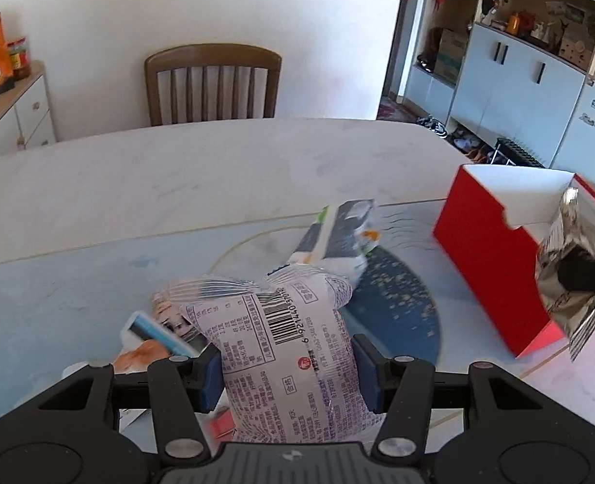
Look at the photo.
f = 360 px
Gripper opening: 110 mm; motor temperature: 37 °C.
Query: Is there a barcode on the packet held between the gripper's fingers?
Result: Yes, there is.
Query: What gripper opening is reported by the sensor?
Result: The reported gripper opening is 110 mm.
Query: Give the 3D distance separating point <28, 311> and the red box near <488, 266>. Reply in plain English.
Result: It's about 50.2 centimetres.
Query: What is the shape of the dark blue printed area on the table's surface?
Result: It has a rounded, curved outline.
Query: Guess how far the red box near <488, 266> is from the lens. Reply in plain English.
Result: Somewhere near 36.6 centimetres.
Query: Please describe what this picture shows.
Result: A black two-fingered gripper holds a printed plastic packet above a table bearing other packages and an open box, with a room containing furniture in the background.
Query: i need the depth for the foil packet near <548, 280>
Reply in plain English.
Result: The foil packet near <548, 280> sits about 16.7 centimetres away.
